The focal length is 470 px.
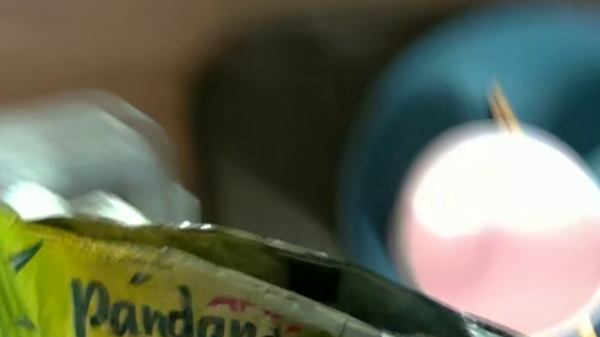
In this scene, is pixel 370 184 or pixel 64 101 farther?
pixel 64 101

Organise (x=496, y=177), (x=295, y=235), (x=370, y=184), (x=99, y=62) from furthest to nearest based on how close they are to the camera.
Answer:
(x=99, y=62)
(x=295, y=235)
(x=370, y=184)
(x=496, y=177)

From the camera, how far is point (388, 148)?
0.763 feet

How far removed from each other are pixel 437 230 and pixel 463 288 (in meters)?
0.023

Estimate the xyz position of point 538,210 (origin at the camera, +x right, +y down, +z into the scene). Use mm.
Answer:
(89, 16, 177)

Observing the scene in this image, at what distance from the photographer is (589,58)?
0.242 metres

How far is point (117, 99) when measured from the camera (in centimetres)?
27.9

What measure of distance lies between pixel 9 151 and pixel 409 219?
234 mm

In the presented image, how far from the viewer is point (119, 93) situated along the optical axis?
27.9 centimetres

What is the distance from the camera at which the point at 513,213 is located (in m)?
0.178

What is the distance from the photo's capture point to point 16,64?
0.932ft

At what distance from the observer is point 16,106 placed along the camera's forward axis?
0.277 meters

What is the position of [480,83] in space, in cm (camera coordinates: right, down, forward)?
(9.5, -4.5, 25.4)

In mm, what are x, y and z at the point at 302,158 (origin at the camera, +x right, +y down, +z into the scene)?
(1, -5, 269)

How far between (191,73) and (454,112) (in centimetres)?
15.2

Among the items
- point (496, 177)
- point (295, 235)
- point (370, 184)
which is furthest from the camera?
point (295, 235)

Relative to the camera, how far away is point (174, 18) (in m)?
0.292

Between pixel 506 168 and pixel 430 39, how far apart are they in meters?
0.133

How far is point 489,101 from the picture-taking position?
0.262 meters

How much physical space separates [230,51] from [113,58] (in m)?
0.072

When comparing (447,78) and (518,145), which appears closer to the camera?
(518,145)

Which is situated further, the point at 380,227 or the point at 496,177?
the point at 380,227

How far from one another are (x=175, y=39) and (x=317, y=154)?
0.112 meters
